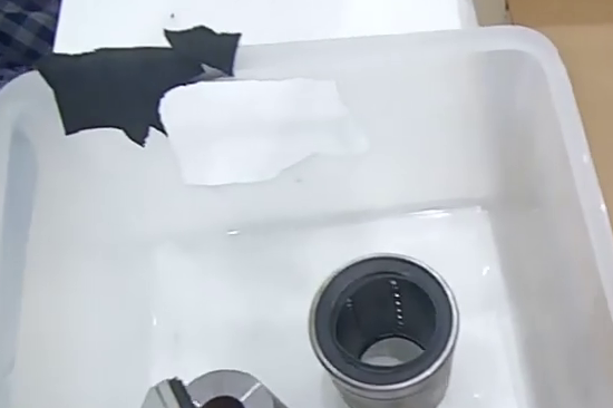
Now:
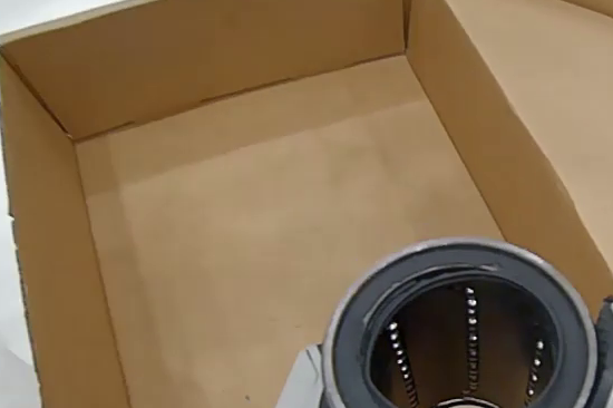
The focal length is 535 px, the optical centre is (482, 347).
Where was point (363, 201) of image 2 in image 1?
out of view
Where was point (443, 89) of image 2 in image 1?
out of view
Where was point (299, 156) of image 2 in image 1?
out of view
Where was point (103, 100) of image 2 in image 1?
out of view
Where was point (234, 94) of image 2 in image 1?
out of view
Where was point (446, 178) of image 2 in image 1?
out of view
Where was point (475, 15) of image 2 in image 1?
out of view
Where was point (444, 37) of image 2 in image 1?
out of view
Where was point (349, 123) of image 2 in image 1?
out of view
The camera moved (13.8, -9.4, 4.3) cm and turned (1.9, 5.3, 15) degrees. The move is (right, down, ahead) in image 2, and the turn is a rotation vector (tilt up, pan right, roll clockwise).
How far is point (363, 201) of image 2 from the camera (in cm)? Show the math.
In image 1: out of view, so can't triangulate
Depth ~ 29.5 cm
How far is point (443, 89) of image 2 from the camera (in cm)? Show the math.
In image 1: out of view, so can't triangulate
Depth ~ 30.5 cm
